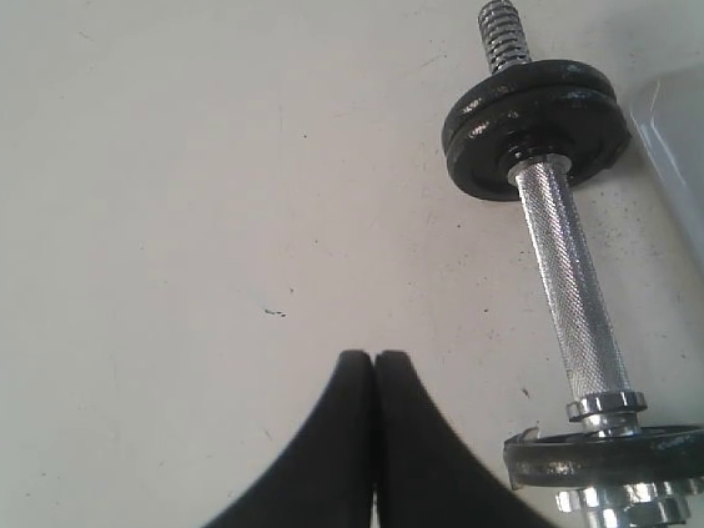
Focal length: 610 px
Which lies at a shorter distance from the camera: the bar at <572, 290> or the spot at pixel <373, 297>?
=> The bar at <572, 290>
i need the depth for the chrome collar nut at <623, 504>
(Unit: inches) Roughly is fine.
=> About 9in
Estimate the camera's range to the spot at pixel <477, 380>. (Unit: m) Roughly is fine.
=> About 0.33m
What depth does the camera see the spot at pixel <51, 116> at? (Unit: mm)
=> About 475mm
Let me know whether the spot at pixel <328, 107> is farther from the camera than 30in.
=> Nope
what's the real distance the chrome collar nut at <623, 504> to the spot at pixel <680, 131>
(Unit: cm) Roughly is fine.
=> About 22cm
